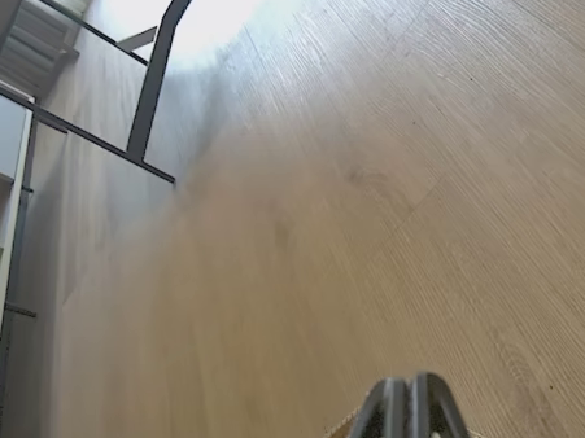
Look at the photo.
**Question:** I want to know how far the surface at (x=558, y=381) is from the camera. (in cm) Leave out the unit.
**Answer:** 53.3

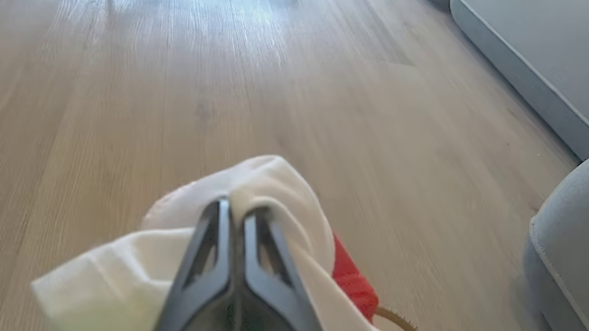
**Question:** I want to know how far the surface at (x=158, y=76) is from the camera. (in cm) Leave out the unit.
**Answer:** 103.1

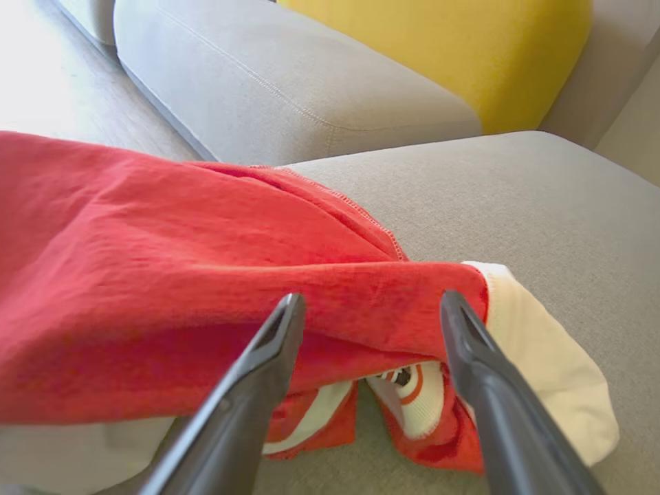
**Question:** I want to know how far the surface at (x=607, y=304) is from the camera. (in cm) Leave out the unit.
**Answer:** 21.6

